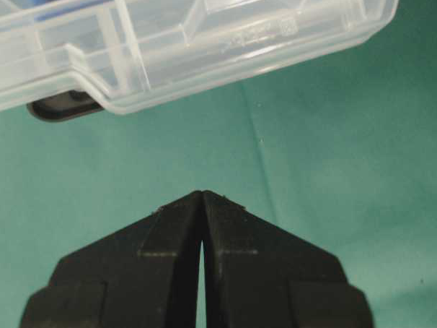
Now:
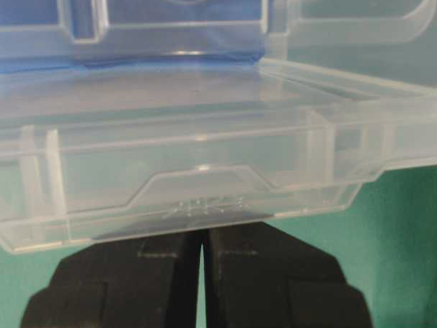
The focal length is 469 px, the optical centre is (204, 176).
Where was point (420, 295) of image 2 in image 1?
out of view
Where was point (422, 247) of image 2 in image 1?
out of view
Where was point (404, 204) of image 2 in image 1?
out of view
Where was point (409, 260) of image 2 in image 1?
out of view
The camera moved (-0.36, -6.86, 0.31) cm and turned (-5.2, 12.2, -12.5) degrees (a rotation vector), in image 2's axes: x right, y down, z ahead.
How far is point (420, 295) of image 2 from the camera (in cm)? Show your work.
In image 1: out of view, so can't triangulate
Estimated depth: about 35.7 cm
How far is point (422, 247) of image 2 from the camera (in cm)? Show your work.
In image 1: out of view, so can't triangulate
Estimated depth: about 34.6 cm
